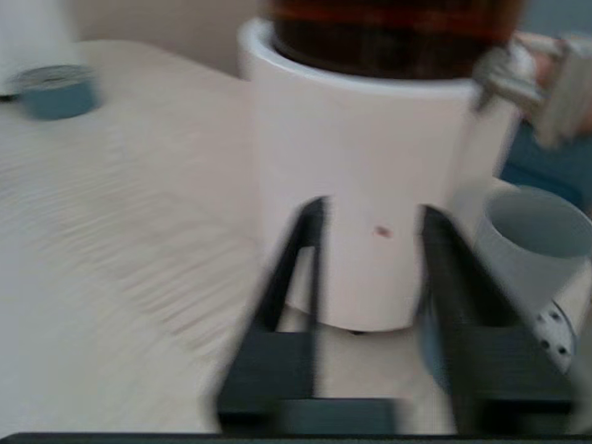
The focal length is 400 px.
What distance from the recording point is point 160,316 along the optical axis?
39.8 cm

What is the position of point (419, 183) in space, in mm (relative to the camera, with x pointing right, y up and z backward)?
(80, 25, -255)

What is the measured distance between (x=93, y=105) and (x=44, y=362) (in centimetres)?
51.3

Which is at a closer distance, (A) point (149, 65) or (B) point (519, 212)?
(B) point (519, 212)

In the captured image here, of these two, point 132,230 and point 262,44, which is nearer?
point 262,44

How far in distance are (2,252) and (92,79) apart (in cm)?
38.7

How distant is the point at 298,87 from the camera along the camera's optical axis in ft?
0.784

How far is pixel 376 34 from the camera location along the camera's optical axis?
219 millimetres

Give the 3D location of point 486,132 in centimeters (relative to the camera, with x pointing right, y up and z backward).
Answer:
(12.9, 6.1, -26.4)

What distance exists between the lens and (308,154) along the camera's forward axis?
26.3 centimetres

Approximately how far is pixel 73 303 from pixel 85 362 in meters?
0.073

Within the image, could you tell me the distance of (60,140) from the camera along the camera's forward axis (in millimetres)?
657

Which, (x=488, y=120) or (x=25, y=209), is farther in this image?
(x=25, y=209)

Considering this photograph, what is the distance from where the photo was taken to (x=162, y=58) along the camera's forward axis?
0.947m

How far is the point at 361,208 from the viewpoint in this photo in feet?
0.882

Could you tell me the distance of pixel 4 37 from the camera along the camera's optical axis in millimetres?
700

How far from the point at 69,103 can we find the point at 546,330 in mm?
750
